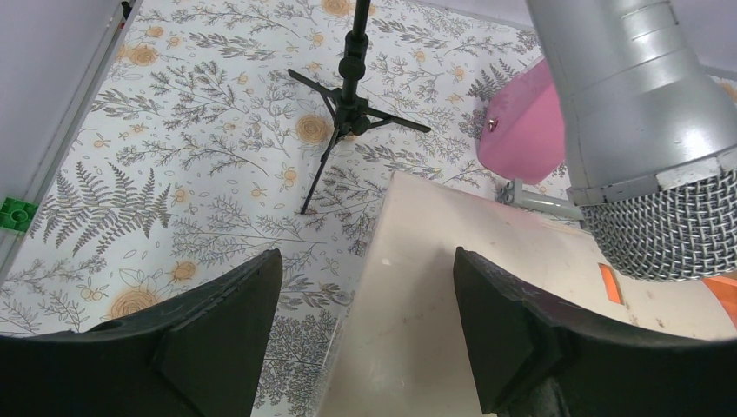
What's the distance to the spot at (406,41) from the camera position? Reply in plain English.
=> Roughly 20.2 inches from the viewpoint.
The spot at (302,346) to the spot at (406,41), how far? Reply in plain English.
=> Approximately 16.2 inches.
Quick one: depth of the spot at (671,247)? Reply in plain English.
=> Somewhere near 4.0 inches.
